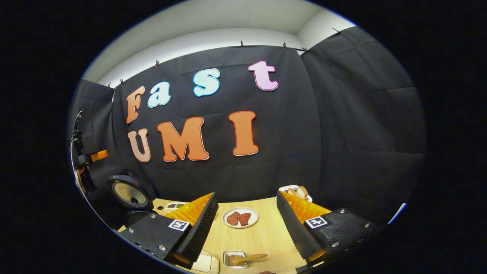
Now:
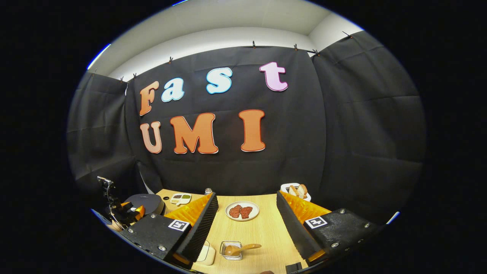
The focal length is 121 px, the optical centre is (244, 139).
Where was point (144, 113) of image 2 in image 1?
[131, 120]
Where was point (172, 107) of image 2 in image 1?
[158, 113]
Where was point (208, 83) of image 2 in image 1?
[195, 85]
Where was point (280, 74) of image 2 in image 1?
[269, 72]
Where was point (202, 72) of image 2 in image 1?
[189, 74]
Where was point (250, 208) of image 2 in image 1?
[248, 214]
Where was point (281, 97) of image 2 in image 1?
[272, 97]
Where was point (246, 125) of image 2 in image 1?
[237, 127]
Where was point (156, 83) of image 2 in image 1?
[142, 88]
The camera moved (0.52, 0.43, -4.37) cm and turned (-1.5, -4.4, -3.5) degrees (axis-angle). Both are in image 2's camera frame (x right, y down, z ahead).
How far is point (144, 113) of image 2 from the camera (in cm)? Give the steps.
Match in image 1: (131, 120)
Lens distortion: too large to triangulate
Depth by eye ≈ 80.4 cm
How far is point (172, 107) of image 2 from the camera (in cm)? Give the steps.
Match in image 1: (158, 113)
Lens distortion: too large to triangulate
Depth by eye ≈ 79.3 cm
